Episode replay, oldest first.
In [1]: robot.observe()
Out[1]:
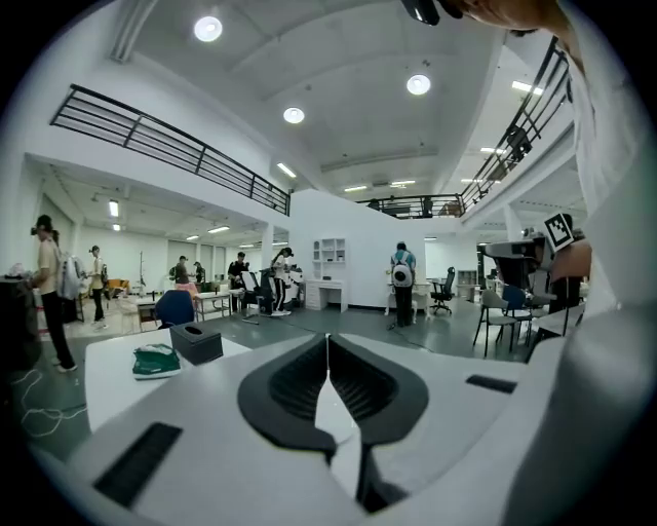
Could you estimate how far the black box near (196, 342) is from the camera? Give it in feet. 1.2 feet
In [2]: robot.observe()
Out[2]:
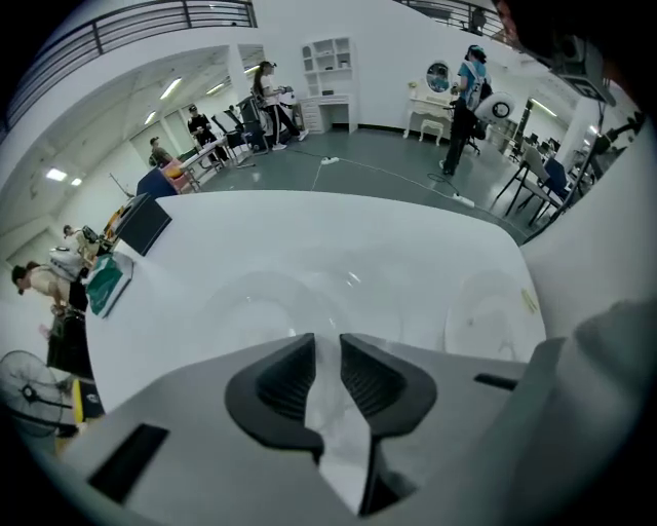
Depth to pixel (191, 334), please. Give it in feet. 0.5 feet
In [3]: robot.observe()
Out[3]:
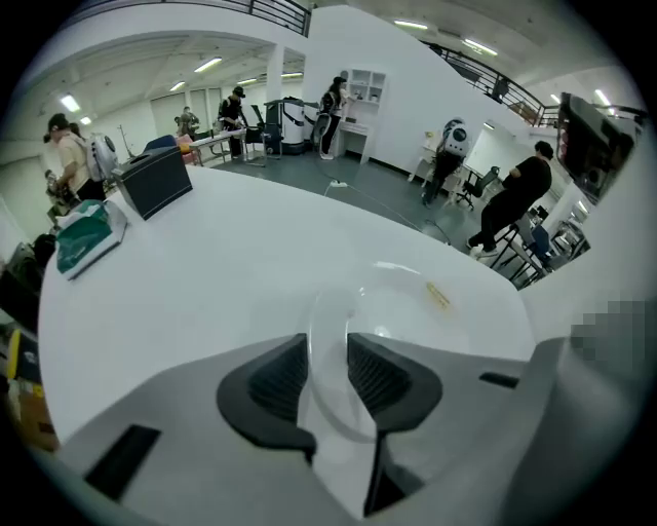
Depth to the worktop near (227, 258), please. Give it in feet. 0.6 feet
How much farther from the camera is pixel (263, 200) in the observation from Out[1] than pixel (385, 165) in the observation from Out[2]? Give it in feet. 9.2 feet
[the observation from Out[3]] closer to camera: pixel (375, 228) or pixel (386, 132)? Pixel (375, 228)
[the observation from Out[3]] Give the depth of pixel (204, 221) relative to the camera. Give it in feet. 0.7 feet
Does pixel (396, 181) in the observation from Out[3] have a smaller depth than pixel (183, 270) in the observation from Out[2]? No
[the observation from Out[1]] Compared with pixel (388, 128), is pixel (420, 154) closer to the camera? No
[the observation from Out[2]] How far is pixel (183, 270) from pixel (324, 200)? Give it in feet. 0.9 feet
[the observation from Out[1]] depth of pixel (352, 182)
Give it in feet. 26.3 feet
